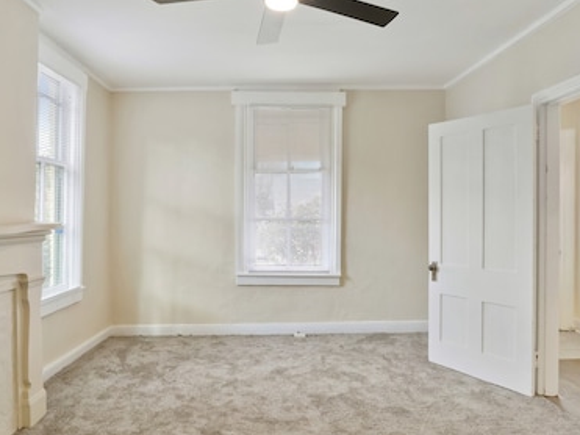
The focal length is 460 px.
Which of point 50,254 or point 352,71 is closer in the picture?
point 50,254

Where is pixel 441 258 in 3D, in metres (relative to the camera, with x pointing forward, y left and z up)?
(3.96, -1.28, -0.35)

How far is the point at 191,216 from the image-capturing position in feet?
15.8

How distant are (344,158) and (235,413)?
9.31 ft

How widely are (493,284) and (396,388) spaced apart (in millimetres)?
1071

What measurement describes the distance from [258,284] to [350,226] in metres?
1.14

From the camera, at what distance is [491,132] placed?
356 cm

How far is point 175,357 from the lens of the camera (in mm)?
4073

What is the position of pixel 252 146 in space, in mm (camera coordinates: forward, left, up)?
(4822, 391, 737)

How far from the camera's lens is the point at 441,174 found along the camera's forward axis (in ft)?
13.1

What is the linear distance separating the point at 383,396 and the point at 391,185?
2.33 meters

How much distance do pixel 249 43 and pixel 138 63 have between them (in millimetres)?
1093

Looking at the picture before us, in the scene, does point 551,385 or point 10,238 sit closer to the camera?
point 10,238

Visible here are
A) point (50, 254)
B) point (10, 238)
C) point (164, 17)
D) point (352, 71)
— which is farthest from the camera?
point (352, 71)

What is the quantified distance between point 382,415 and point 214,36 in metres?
2.88

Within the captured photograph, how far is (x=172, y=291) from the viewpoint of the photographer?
4794mm

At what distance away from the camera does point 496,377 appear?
3.50 m

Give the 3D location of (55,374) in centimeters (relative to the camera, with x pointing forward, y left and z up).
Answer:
(356, 182, -122)

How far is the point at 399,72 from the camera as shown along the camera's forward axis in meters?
4.43

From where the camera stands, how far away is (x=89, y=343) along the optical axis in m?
4.21

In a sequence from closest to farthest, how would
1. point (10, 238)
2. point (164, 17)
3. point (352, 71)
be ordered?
point (10, 238) → point (164, 17) → point (352, 71)

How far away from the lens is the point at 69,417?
2.85 metres

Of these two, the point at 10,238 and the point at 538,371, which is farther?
the point at 538,371
